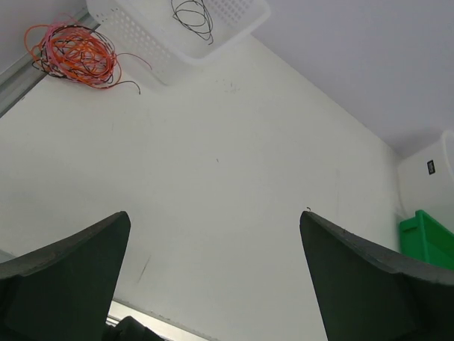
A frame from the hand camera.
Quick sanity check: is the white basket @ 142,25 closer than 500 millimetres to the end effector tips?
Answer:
yes
